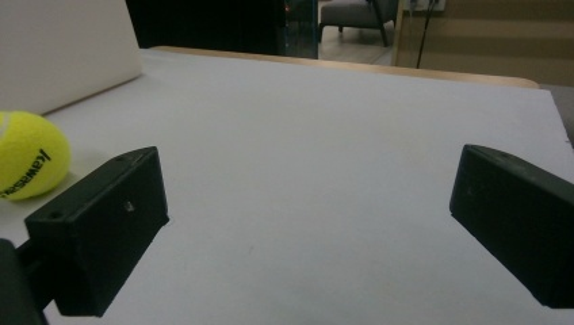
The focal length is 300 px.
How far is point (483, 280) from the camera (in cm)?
13.9
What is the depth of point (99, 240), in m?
0.063
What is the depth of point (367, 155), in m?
0.241
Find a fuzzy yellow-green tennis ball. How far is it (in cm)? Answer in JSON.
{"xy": [34, 146], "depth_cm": 20.8}
